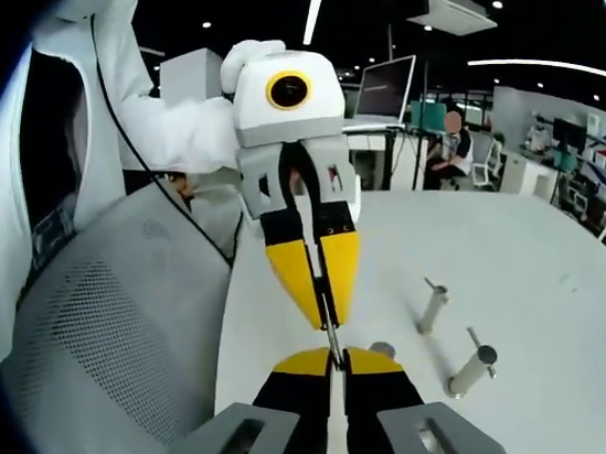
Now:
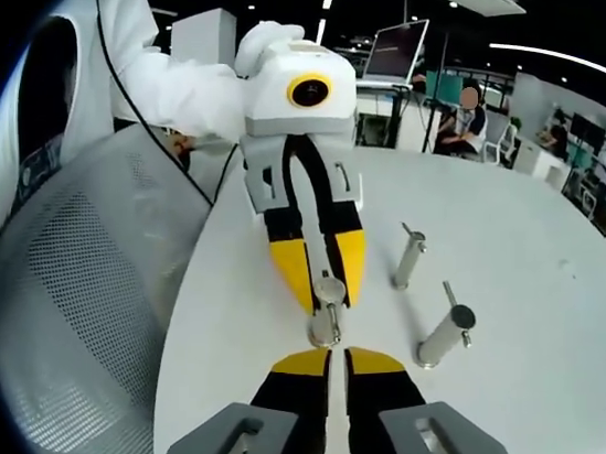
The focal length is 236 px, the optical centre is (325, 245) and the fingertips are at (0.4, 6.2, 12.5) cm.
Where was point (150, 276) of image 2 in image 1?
[173, 329]
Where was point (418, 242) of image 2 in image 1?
[442, 296]
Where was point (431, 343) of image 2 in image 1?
[459, 377]
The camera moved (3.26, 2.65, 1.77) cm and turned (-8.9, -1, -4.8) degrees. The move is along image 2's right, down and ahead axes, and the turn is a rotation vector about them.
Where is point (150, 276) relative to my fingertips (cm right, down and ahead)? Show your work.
In image 1: (173, 329)
Lens distortion: too large to triangulate
Depth by eye ≈ 19.8 cm
Right of the camera ≈ -18.6 cm
Down from the camera ≈ 3.3 cm
Offset = (right, down, depth) - fingertips = (-18.6, 3.3, 19.8) - (0.4, 6.2, 12.5) = (-19.0, -2.9, 7.3) cm
Between the fingers? no
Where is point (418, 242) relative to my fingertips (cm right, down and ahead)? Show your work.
In image 1: (442, 296)
Lens distortion: too large to triangulate
Depth by eye ≈ 18.3 cm
Right of the camera ≈ 7.7 cm
Down from the camera ≈ -0.2 cm
Offset = (right, down, depth) - fingertips = (7.7, -0.2, 18.3) - (0.4, 6.2, 12.5) = (7.3, -6.4, 5.8) cm
Between the fingers? no
